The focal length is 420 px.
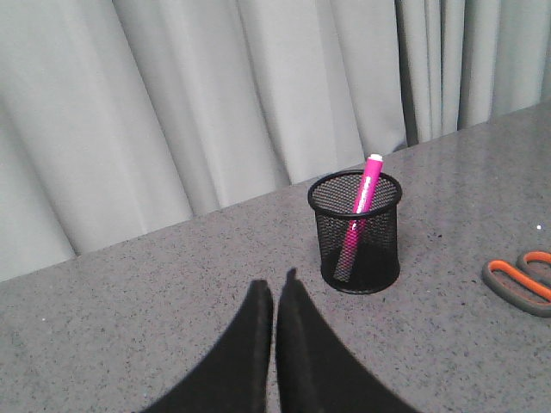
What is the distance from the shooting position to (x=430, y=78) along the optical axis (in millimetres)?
665

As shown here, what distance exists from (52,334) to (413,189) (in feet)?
1.507

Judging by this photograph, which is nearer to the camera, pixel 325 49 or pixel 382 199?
pixel 382 199

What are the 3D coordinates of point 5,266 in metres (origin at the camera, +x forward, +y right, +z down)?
(0.527, -0.332, 0.095)

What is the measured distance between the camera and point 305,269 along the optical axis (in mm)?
463

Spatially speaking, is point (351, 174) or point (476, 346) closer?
point (476, 346)

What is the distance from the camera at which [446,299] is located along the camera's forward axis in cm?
39.5

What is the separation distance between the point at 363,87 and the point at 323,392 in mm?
635

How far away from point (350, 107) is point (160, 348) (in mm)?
414

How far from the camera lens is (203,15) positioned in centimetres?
49.5

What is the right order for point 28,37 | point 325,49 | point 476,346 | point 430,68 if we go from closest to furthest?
point 476,346, point 28,37, point 325,49, point 430,68

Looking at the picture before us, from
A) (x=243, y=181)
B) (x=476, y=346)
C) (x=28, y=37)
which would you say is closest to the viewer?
(x=476, y=346)

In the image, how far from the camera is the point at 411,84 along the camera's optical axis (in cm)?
68.2

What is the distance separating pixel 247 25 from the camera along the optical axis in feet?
1.801

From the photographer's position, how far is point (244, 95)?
56.5cm

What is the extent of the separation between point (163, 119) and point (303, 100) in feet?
0.625

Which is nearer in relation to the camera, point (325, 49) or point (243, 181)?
point (325, 49)

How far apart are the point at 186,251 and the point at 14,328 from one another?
0.639 ft

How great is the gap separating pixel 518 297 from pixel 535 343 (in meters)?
0.044

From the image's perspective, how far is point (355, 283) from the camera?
1.358ft

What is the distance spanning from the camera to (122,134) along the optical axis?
1.642 feet

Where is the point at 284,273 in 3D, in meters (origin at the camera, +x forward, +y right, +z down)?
(0.463, 0.009, 0.092)

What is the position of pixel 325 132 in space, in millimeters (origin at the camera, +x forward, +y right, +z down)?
(617, 73, -84)
